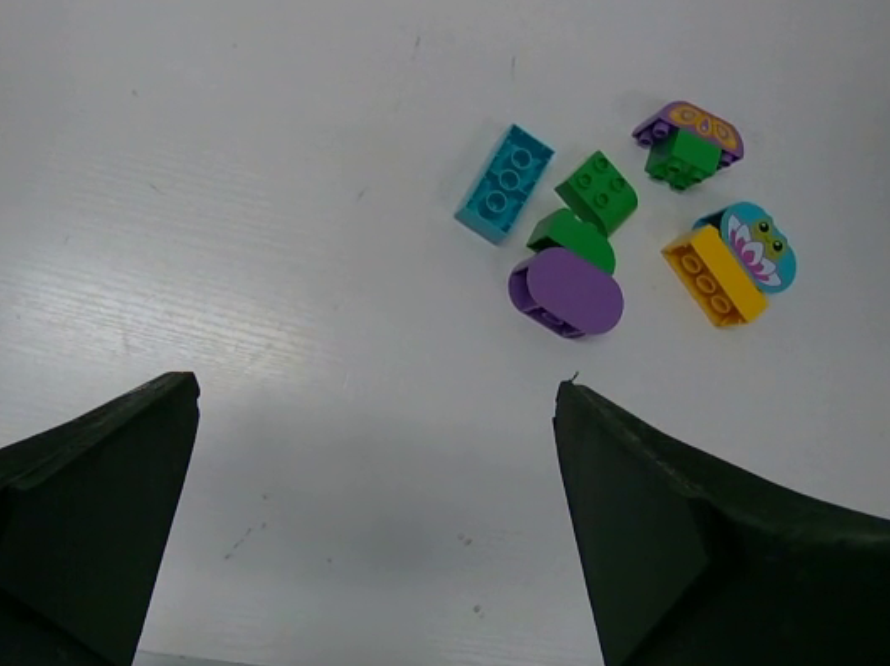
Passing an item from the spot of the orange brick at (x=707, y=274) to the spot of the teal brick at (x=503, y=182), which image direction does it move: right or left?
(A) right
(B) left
(B)

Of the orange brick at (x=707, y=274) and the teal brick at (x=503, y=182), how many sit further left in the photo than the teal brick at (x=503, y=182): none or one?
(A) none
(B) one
(A)

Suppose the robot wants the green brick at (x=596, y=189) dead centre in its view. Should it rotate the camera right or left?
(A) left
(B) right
(B)

